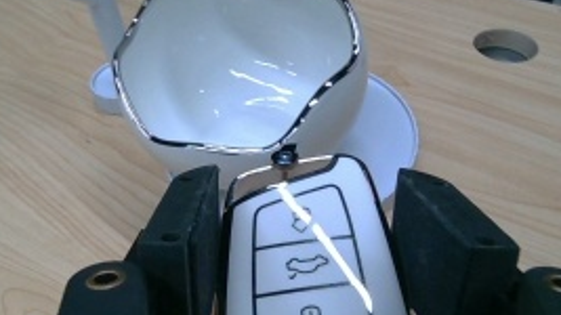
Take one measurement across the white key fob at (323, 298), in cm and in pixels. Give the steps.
Physical span ~ 3.6 cm
Edges: (219, 298), (402, 298)
Apparent span = 402 - 219 = 183 px
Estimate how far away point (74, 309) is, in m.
0.062
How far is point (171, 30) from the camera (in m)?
0.274
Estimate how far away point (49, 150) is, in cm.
33.2
